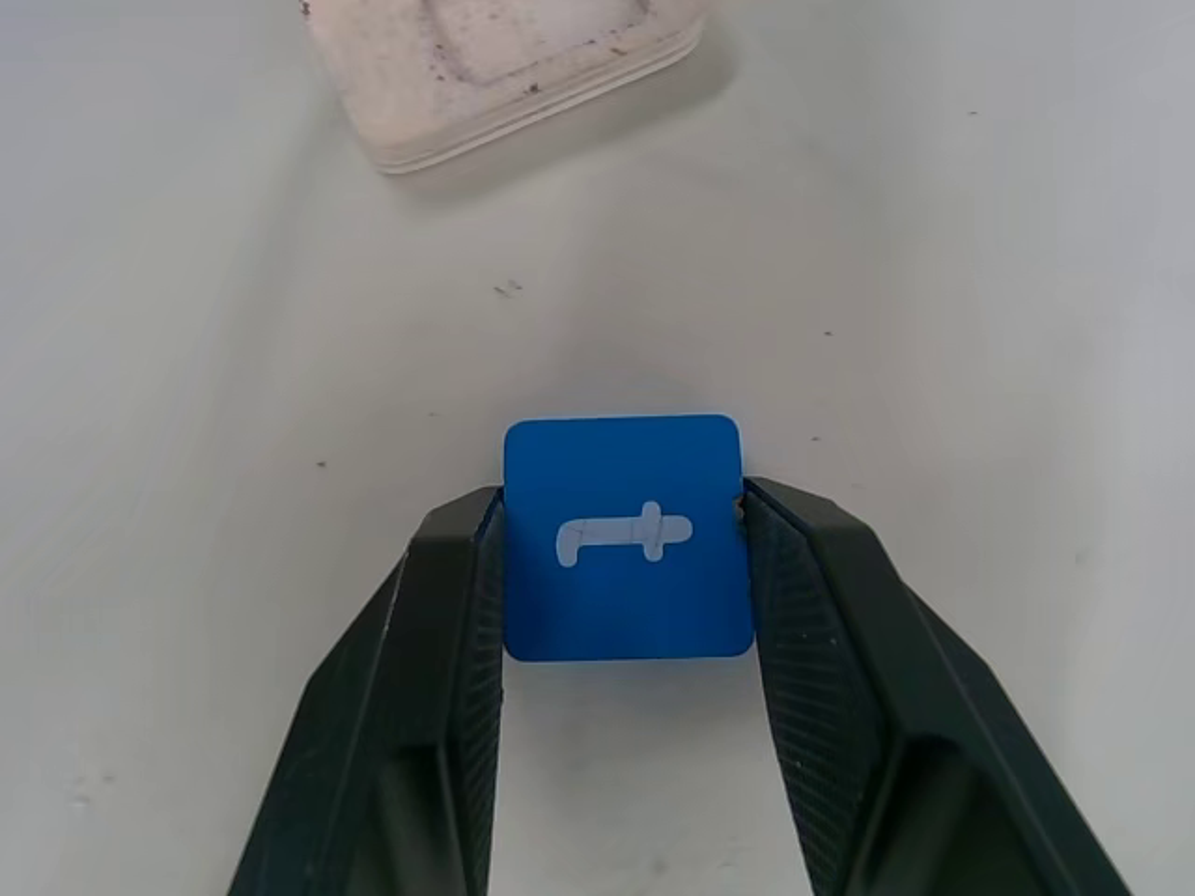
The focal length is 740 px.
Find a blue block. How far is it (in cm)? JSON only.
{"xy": [624, 536], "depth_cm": 9.3}
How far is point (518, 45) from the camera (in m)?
0.120
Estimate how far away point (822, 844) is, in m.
0.070
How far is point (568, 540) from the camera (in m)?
0.094
